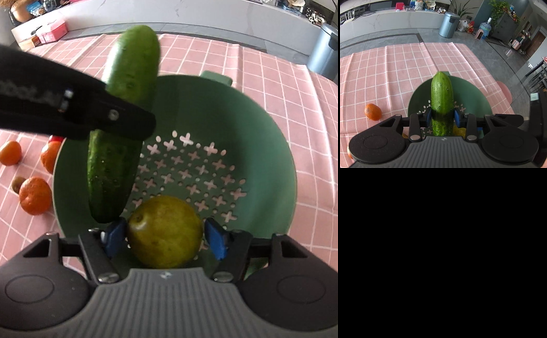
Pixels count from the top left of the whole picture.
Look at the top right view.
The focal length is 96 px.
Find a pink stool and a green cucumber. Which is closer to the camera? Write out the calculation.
Pink stool: pixel (505, 90), depth ≈ 69.3 cm
Green cucumber: pixel (442, 96), depth ≈ 13.1 cm
Compare the depths: 13.1 < 69.3
Closer to the camera: green cucumber
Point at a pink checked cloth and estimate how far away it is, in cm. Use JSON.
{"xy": [391, 71], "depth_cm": 28.4}
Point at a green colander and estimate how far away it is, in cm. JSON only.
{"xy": [469, 90], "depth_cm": 24.1}
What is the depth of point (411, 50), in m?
0.368
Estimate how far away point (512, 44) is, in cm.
274.8
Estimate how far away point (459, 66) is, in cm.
39.7
